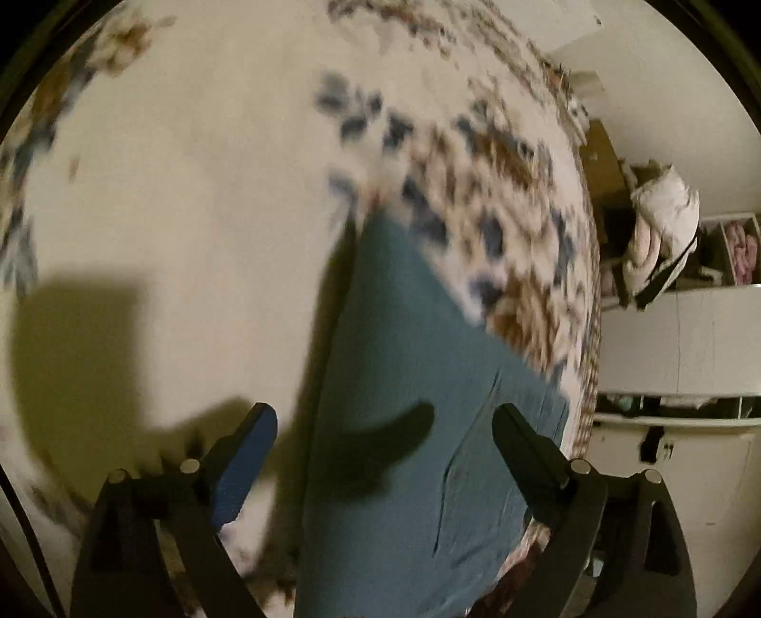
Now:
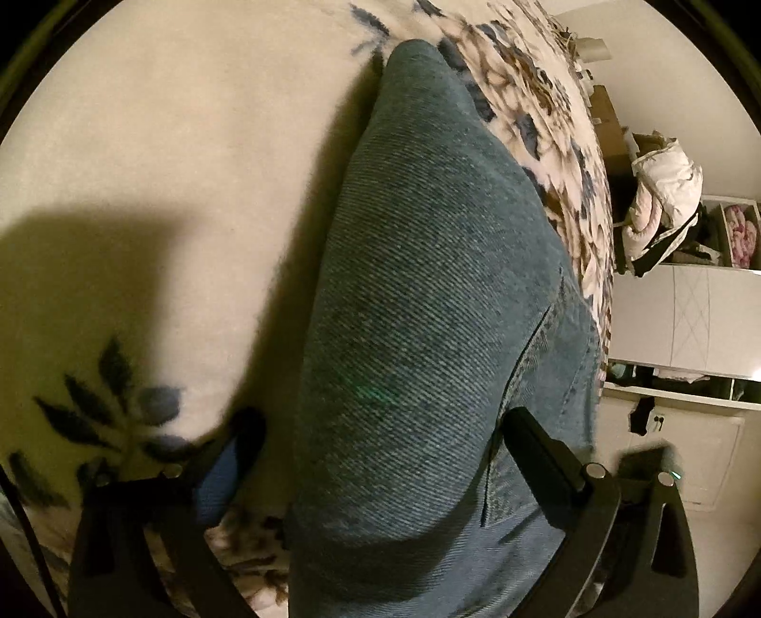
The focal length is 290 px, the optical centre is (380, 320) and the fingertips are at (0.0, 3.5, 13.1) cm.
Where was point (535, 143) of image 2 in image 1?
[499, 241]
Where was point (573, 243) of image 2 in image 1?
[536, 322]
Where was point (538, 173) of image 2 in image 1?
[495, 278]
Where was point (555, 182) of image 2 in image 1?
[520, 270]
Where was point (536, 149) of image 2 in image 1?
[500, 246]
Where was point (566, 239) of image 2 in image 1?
[527, 322]
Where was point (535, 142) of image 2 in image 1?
[499, 240]
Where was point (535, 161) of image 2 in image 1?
[495, 263]
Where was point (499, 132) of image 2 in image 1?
[454, 259]
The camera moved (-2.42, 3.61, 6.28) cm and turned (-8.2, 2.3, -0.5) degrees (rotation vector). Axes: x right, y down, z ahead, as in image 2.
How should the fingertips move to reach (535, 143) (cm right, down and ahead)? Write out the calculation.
Match in image 1: (499, 241)
Lens distortion: too large to triangulate
Estimated depth ≈ 18.7 cm
Right of the camera ≈ 13.1 cm
Down from the camera ≈ -15.1 cm
From the fingertips = (right, down, depth) - fingertips = (13.1, -15.1, 18.7) - (0.0, 3.5, 13.1) = (13.1, -18.6, 5.6) cm
Would closing now pinch that exact spot? no
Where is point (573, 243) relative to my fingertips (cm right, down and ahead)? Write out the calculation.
Match in image 1: (536, 322)
Lens distortion: too large to triangulate
Estimated depth ≈ 23.8 cm
Right of the camera ≈ 19.5 cm
Down from the camera ≈ -7.8 cm
From the fingertips = (right, down, depth) - fingertips = (19.5, -7.8, 23.8) - (0.0, 3.5, 13.1) = (19.5, -11.3, 10.7) cm
Would closing now pinch that exact spot? no
